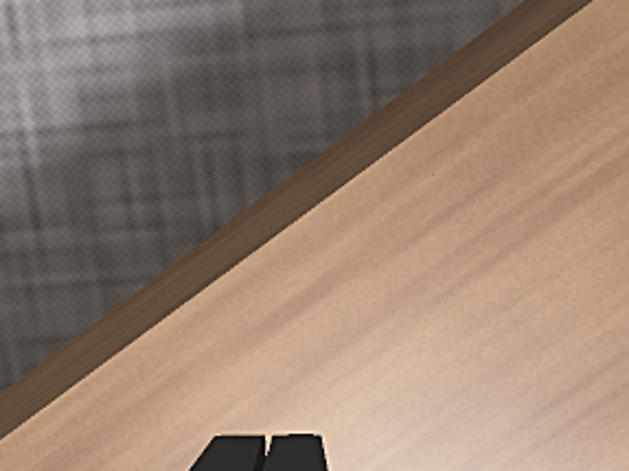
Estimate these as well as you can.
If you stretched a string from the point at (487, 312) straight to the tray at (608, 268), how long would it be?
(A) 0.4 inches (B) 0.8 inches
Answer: (B)
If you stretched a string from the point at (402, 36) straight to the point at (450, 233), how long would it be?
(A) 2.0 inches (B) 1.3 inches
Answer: (B)
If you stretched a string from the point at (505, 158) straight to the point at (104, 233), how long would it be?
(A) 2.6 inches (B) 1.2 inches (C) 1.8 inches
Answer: (A)
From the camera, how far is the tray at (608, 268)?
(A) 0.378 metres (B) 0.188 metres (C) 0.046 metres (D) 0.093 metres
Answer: (B)
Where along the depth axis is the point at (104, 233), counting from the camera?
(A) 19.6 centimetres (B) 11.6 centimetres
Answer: (A)
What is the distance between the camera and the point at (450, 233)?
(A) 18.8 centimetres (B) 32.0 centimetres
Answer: (A)
